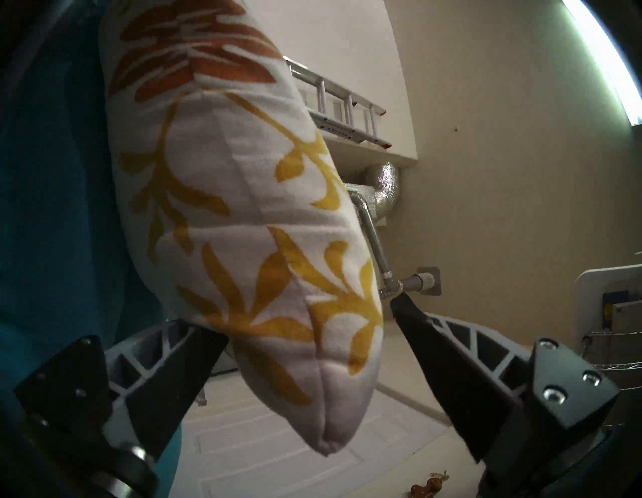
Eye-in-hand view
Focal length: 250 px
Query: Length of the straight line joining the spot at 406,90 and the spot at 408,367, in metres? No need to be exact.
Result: roughly 2.69 m
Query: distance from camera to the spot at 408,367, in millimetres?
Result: About 1628 mm.
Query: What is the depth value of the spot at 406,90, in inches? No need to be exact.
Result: 97 in.
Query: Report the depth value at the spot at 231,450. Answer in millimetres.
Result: 947 mm or so.
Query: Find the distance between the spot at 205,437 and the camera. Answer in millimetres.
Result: Somewhere near 1028 mm.
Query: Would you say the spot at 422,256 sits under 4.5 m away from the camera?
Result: Yes.
